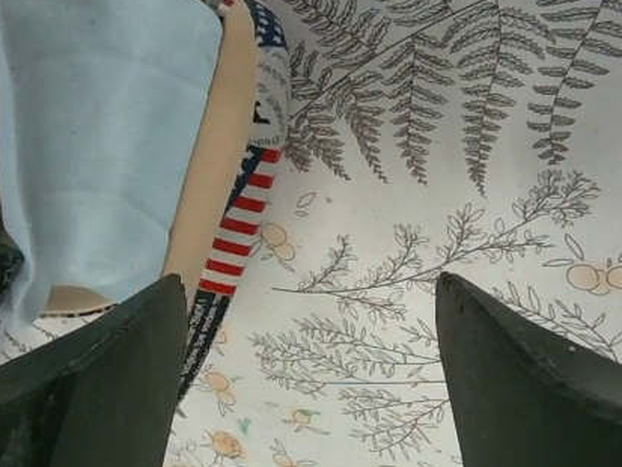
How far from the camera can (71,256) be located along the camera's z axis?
8.33 inches

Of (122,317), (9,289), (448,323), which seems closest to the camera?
(122,317)

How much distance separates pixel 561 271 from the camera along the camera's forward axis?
180 mm

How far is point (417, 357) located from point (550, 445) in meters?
0.143

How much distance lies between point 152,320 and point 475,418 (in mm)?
67

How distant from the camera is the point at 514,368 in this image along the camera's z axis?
9.2 cm

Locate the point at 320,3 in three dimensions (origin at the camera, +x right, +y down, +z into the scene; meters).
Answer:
(0.003, -0.066, 0.168)

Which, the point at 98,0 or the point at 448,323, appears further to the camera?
the point at 98,0

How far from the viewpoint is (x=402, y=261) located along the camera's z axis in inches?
7.93

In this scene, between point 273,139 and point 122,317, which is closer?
point 122,317

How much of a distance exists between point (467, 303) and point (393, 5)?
0.087 m

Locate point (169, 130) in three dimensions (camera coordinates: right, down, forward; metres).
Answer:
(-0.046, -0.034, 0.193)

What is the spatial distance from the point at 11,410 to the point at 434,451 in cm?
20.4

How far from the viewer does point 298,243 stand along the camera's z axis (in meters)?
0.216

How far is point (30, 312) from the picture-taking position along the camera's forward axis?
0.727ft

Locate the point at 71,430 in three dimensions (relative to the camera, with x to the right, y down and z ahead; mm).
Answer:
(-33, 27, 82)

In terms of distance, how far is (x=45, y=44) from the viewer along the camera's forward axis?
6.40 inches

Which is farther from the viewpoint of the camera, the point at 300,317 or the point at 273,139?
the point at 300,317

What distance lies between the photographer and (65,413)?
0.260 feet

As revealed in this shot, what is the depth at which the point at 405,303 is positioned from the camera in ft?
0.689

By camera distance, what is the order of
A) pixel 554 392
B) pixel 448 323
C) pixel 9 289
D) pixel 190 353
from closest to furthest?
1. pixel 554 392
2. pixel 448 323
3. pixel 190 353
4. pixel 9 289
